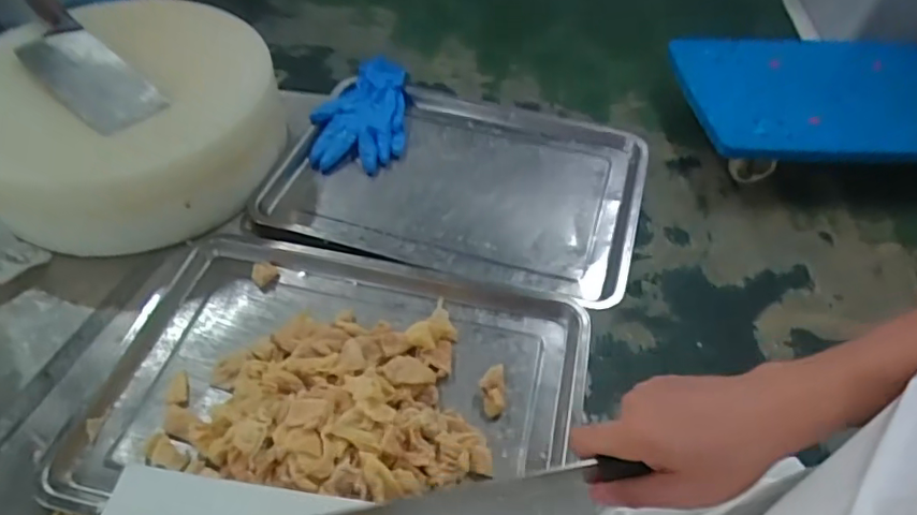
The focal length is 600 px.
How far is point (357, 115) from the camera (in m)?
0.923
